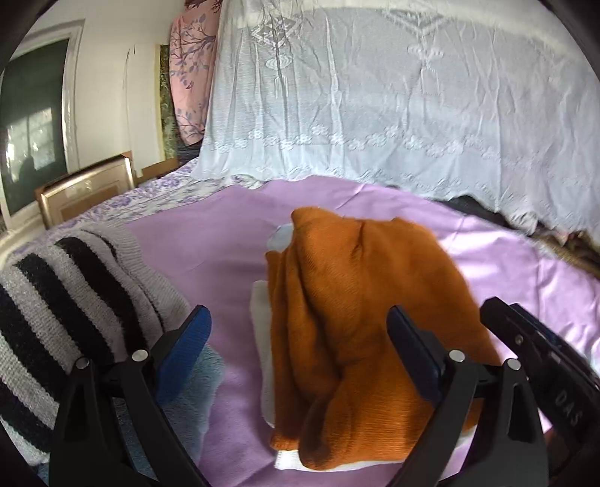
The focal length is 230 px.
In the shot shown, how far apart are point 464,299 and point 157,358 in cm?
18.1

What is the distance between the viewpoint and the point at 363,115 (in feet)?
1.84

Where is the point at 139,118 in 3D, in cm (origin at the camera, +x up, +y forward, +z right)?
(77.2, 100.1, -96.6)

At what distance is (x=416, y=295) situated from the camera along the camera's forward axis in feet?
0.45

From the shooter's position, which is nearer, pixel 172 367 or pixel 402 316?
pixel 172 367

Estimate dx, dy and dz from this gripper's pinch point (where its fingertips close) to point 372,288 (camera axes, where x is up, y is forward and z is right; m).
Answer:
(0.008, 0.006, 0.046)

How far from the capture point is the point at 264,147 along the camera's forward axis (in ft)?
2.32

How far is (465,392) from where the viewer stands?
44mm

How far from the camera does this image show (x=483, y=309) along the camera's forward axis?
4.18 inches

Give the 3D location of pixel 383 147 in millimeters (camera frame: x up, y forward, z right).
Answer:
(278, 580, 242)

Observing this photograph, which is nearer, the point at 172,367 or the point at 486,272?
the point at 172,367

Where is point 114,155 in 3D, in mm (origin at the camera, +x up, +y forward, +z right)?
(535, 970, -1095)

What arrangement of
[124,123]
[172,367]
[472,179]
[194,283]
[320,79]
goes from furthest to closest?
1. [124,123]
2. [320,79]
3. [472,179]
4. [194,283]
5. [172,367]

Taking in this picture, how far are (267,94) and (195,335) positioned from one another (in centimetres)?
76.7

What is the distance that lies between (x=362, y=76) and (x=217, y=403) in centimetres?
74.1

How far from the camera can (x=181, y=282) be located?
0.960ft

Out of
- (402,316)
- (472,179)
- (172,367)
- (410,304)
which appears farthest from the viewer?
(472,179)

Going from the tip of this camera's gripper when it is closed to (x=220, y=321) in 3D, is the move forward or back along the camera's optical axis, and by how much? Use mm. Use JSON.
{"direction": "forward", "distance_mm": 110}

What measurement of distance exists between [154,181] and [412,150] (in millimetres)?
834

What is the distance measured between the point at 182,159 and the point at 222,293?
132.3 cm

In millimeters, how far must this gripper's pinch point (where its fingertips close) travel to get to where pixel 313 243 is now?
45

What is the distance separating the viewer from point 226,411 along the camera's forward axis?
0.15 metres

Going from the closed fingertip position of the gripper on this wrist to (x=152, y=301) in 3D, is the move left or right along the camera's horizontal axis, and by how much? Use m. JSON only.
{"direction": "left", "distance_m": 0.080}

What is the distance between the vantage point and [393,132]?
546mm

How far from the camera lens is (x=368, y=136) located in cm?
58.5

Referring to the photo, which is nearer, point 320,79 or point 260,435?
point 260,435

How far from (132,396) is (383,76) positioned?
2.364ft
